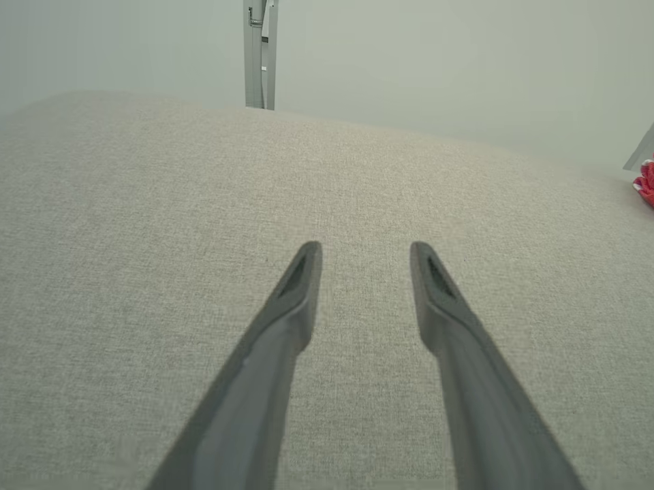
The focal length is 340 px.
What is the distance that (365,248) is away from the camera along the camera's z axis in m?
0.250

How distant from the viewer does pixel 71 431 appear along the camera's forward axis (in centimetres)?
16.7

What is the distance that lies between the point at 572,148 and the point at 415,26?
0.478m

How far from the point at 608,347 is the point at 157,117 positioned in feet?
1.529

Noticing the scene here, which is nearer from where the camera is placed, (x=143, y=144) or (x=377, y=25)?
(x=143, y=144)

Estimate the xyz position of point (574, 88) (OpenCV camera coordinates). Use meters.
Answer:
(0.534, -0.340, 0.658)

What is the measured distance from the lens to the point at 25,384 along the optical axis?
17.5 centimetres

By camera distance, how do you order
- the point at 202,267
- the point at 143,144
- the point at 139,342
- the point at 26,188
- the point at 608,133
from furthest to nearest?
the point at 608,133, the point at 143,144, the point at 26,188, the point at 202,267, the point at 139,342

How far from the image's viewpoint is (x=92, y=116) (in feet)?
1.199

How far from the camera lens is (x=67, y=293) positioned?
206 mm

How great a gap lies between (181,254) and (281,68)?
23.49 inches

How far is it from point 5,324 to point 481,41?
80.0 centimetres

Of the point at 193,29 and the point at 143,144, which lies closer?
the point at 143,144

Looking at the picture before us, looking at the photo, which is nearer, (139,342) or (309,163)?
(139,342)

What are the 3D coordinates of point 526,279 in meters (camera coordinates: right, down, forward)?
(0.154, 0.027, 0.247)

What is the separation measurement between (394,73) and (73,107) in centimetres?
56.4

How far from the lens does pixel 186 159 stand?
31.2cm

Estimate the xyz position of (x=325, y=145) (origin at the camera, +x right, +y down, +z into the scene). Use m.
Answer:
(-0.001, -0.111, 0.369)

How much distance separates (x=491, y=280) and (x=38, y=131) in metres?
0.438

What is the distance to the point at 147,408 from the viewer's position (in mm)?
175

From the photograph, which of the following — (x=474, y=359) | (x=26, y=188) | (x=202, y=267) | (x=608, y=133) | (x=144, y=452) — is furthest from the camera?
(x=608, y=133)

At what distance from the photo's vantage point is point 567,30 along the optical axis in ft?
1.953

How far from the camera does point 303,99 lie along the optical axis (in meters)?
0.731
